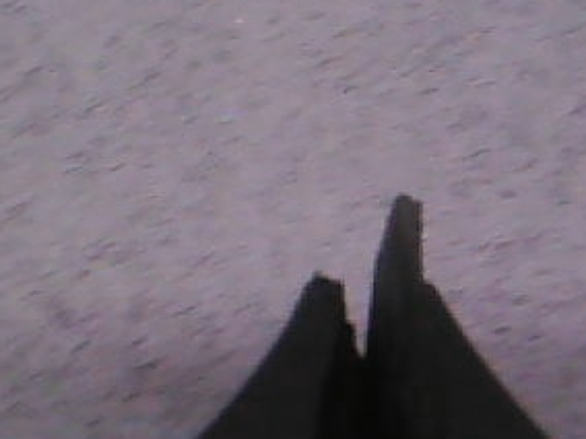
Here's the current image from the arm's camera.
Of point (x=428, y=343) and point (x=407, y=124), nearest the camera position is point (x=428, y=343).
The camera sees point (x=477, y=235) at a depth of 11.8 inches.
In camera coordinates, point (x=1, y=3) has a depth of 13.2 inches.
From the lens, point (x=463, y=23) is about 12.9 inches away.
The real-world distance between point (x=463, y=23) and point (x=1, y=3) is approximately 6.0 inches.
